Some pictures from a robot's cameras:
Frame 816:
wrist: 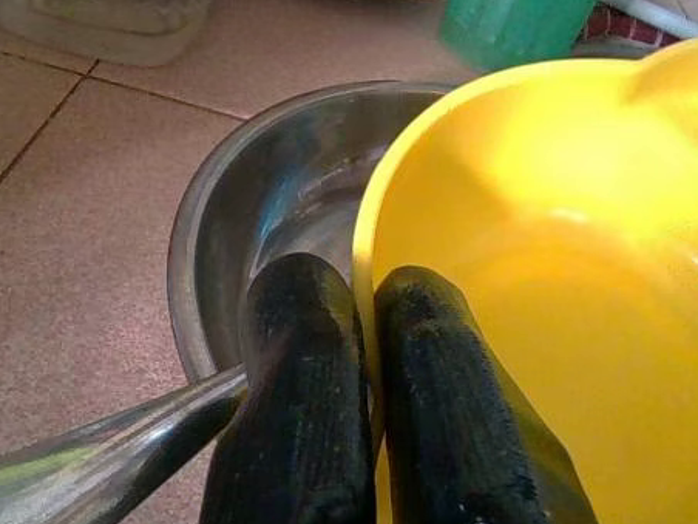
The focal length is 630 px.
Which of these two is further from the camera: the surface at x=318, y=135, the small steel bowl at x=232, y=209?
the surface at x=318, y=135

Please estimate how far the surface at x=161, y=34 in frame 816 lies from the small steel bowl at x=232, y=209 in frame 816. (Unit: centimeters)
10.8 centimetres

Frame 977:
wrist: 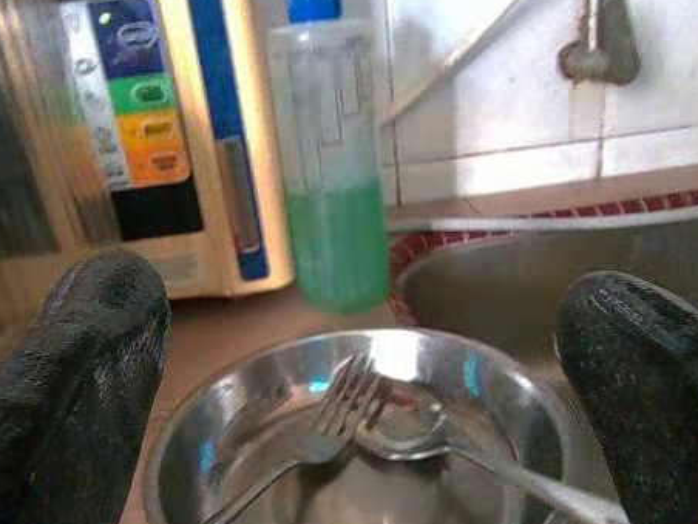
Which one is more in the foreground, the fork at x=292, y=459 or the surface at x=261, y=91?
the fork at x=292, y=459

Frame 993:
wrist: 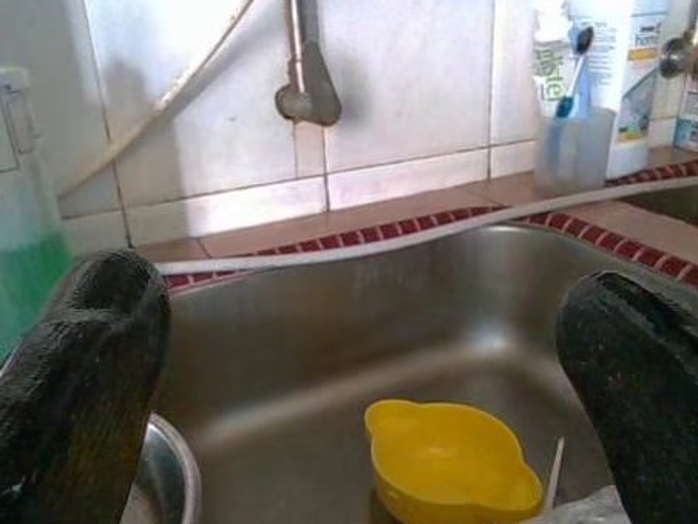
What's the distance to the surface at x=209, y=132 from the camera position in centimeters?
53.4 centimetres

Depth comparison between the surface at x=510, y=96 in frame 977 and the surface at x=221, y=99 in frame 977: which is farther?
the surface at x=510, y=96 in frame 977

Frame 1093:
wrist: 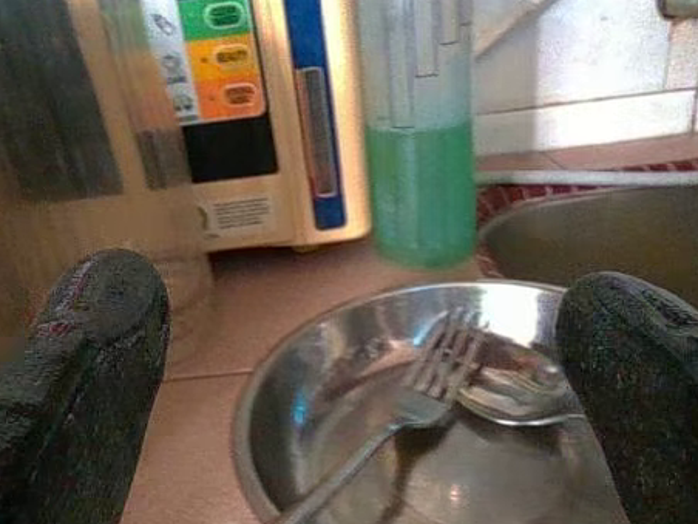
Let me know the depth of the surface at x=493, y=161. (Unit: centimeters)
51.5 centimetres

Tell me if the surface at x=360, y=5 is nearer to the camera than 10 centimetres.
no

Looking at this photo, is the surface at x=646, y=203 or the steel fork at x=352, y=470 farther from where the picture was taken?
the surface at x=646, y=203

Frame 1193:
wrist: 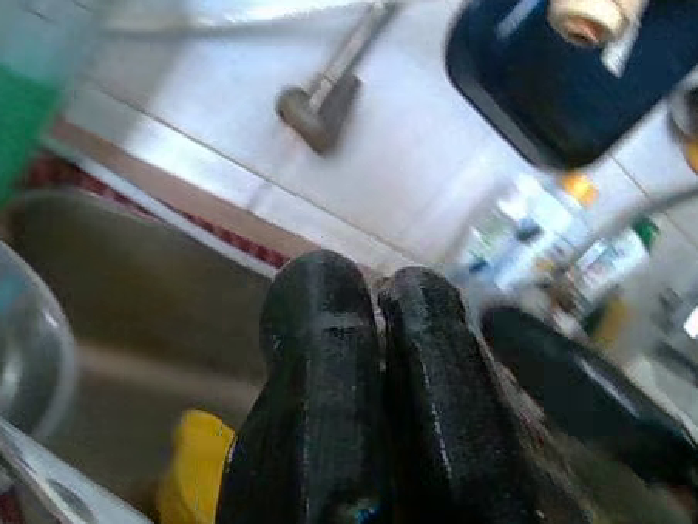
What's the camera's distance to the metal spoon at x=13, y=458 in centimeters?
17.9 centimetres

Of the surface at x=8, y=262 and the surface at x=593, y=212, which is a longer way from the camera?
the surface at x=593, y=212

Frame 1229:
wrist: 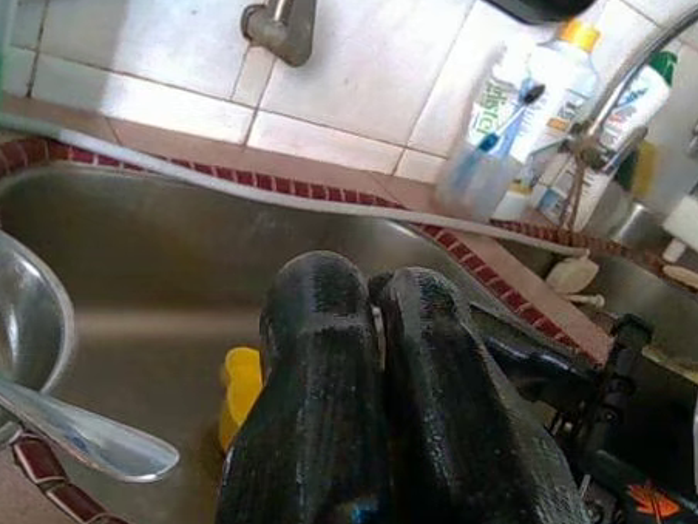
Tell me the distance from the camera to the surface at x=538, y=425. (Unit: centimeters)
6.7 centimetres

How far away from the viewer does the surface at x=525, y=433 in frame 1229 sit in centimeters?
6.4 centimetres

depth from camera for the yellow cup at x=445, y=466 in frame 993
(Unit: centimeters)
45.1 centimetres

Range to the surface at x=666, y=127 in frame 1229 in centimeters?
88.8 centimetres

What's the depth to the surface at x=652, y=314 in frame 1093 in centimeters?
8.4 centimetres

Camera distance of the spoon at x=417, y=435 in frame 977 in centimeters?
27.6 centimetres

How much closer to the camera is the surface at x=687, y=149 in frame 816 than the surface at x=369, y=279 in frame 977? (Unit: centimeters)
23.6 centimetres

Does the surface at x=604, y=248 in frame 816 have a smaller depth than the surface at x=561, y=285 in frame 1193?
yes

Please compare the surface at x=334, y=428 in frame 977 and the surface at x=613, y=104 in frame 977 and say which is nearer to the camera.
the surface at x=334, y=428 in frame 977

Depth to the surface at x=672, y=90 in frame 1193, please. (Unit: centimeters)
68.3 centimetres

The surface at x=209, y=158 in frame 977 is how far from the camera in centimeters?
34.7 centimetres

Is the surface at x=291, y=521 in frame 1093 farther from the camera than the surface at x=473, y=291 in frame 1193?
no

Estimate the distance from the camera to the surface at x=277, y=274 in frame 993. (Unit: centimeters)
50.7 centimetres

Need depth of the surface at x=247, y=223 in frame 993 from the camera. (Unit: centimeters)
57.6 centimetres

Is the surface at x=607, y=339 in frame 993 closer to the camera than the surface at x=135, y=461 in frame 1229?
yes

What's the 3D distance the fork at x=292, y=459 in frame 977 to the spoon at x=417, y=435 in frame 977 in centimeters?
5.6 centimetres

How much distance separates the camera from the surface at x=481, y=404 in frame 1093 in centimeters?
24.9 centimetres

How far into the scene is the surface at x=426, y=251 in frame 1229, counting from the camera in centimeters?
60.2 centimetres

